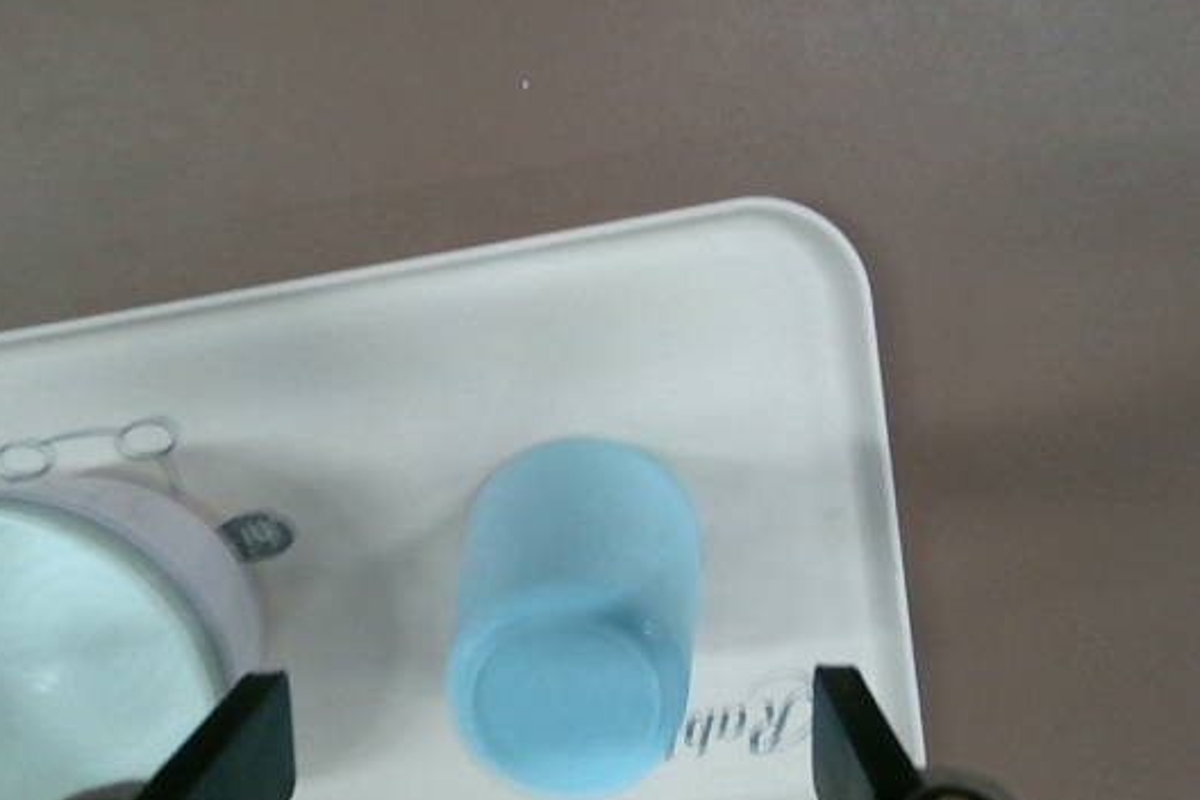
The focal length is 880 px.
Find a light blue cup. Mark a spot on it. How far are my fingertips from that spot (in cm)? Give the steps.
Where the fingertips would meet: pixel (556, 686), depth ≈ 16.4 cm
Light blue cup: pixel (571, 614), depth ≈ 19.3 cm
Ahead = object depth - fingertip depth = 19.3 - 16.4 = 2.9 cm
Right of the fingertips ≈ 0.2 cm
Down from the fingertips ≈ -0.5 cm
Total distance = √(ahead² + right² + down²) = √(2.9² + 0.2² + (-0.5)²) = 2.9 cm
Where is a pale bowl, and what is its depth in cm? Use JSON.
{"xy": [37, 651], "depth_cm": 27.1}
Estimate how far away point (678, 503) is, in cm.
27.1
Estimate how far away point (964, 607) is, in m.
0.287
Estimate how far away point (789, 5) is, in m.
0.249
